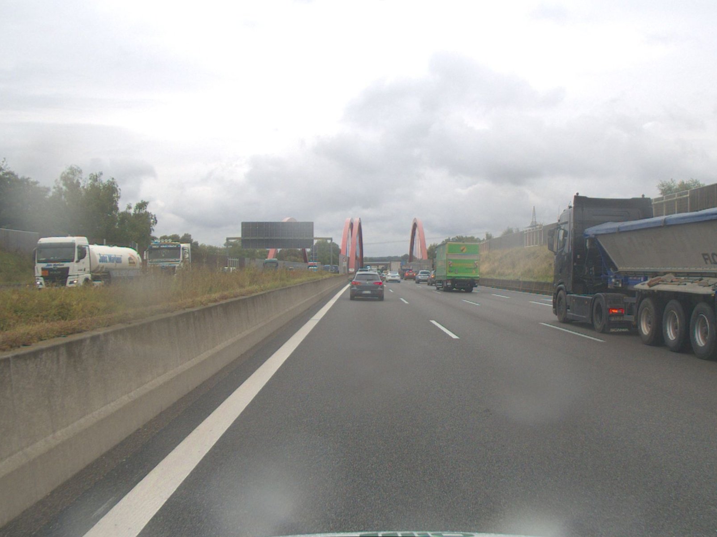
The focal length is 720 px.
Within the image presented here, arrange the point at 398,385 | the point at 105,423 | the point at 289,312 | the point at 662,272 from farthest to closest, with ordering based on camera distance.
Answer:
1. the point at 289,312
2. the point at 662,272
3. the point at 398,385
4. the point at 105,423

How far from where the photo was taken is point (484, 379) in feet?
34.1

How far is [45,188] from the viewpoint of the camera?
257 feet

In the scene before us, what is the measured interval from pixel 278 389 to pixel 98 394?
353cm

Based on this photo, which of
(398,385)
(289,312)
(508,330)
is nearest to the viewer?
(398,385)

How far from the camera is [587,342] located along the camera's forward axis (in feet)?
54.1

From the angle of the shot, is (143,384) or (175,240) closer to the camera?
(143,384)

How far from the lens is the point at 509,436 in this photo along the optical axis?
6778 mm

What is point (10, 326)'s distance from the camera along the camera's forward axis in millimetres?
7811

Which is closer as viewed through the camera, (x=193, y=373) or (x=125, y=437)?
(x=125, y=437)

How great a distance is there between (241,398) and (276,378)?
5.22ft

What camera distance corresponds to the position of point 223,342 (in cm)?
1138

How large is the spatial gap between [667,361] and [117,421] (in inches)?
407

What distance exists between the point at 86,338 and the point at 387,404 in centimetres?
366

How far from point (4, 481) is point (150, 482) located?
113cm

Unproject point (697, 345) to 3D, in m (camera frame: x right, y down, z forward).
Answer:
(6.63, 1.43, 13.97)

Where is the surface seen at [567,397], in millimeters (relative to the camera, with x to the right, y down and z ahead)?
(2657, 1560, 9126)

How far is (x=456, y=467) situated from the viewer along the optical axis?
5584 millimetres

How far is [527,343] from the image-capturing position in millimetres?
15755

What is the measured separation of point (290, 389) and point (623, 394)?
4284 mm

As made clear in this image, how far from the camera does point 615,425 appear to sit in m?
7.37

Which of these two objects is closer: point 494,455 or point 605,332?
point 494,455

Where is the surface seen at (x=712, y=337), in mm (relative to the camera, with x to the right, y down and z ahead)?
(6623, 1224, 13363)
